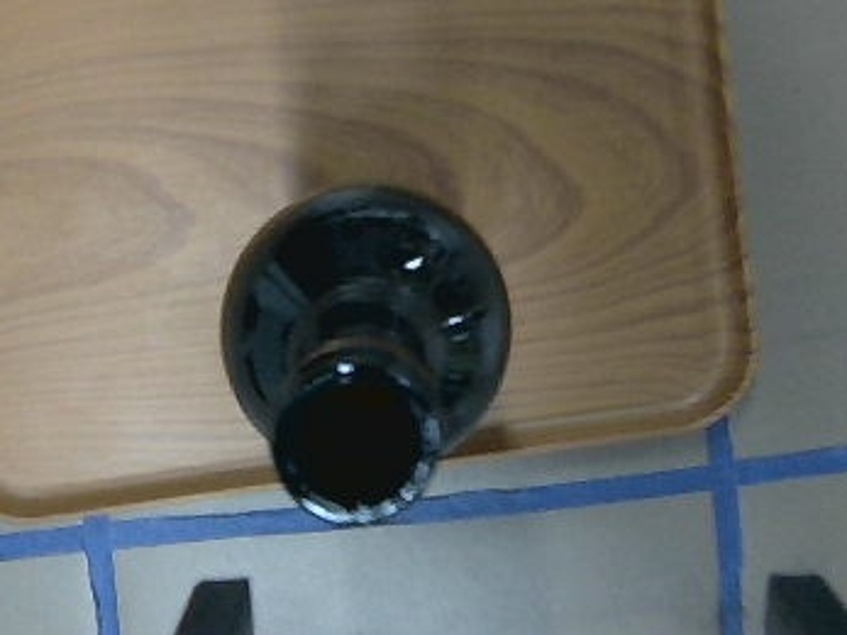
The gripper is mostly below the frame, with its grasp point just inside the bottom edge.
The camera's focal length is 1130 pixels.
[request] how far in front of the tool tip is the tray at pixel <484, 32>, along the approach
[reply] About 27.6cm.
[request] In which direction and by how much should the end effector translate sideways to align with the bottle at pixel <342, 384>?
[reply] Looks like 2.7cm left.
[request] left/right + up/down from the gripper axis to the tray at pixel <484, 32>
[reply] Shift 1.3cm right and 9.9cm up.
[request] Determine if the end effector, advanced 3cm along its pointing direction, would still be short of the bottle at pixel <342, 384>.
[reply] Yes.
